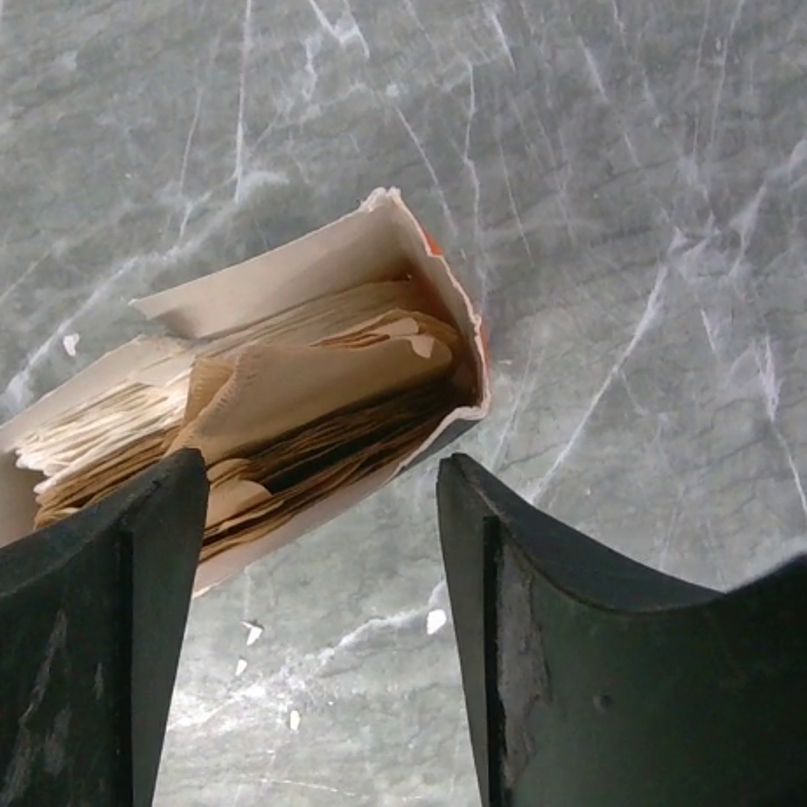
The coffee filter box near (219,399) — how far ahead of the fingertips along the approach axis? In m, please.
Along the gripper's pointing direction, the coffee filter box near (219,399) lies ahead of the fingertips by 0.019 m.
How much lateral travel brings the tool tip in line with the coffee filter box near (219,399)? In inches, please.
I need to move sideways to line up with the coffee filter box near (219,399), and the move is 1.1 in left.
